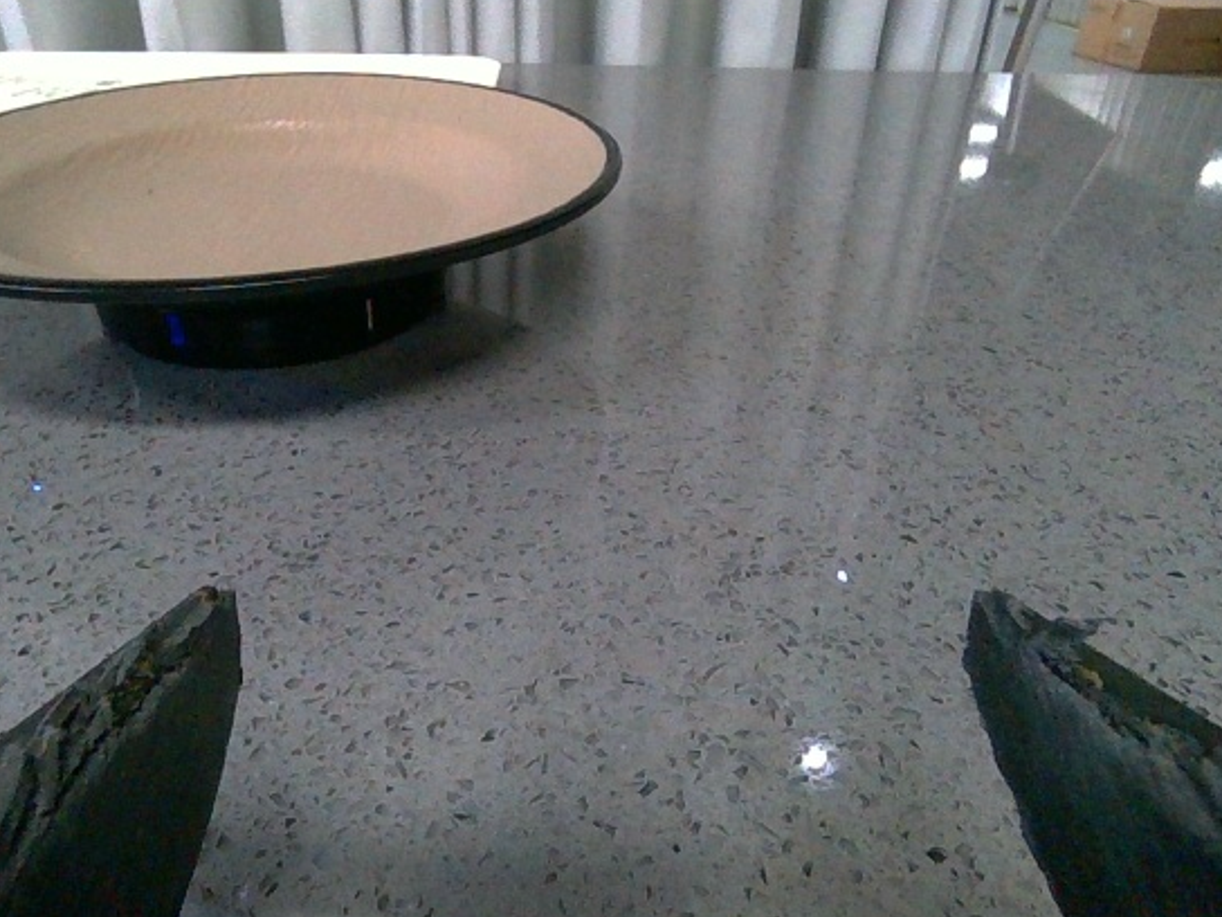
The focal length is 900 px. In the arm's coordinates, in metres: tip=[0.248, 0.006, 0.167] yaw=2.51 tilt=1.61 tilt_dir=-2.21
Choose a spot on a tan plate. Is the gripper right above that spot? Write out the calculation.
Tan plate: pixel (250, 185)
Where the gripper would land: (580, 899)
Offset right in the image ≈ -0.109 m
Offset up in the image ≈ 0.262 m
Image right, in the arm's axes = (cos(yaw), sin(yaw)) = (cos(2.51), sin(2.51)) = (-0.807, 0.590)
Image up, in the arm's axes = (-sin(yaw), cos(yaw)) = (-0.590, -0.807)
Move = offset right × image right + offset up × image up = -0.109 × (-0.807, 0.590) + 0.262 × (-0.590, -0.807) = (-0.067, -0.276) m
New position = tip + move = (0.248, 0.006) + (-0.067, -0.276) = (0.181, -0.270) m
Length of the move = √((-0.067)² + (-0.276)²) = 0.284 m
Lined up (within 0.02 m)? 0.284 ≥ 0.02, so no
